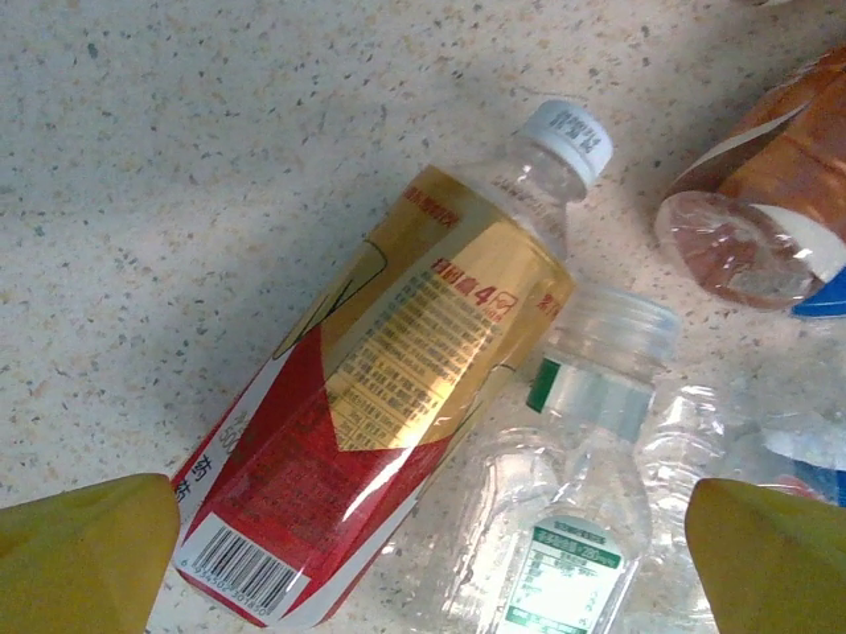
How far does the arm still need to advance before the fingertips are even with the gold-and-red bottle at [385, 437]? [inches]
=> Something like 1.7 in.
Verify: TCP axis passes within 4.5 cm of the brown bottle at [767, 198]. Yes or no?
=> no
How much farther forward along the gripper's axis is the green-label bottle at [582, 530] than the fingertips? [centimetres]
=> 4.6 cm more.
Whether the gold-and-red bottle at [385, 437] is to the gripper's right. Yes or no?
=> no
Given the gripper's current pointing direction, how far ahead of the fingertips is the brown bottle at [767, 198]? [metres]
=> Still 0.085 m.
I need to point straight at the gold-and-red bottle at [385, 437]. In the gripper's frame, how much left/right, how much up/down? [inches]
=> The gripper should go 0.5 in to the left and 0.9 in down.
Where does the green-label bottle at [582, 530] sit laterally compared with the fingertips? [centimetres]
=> 4.8 cm to the right.
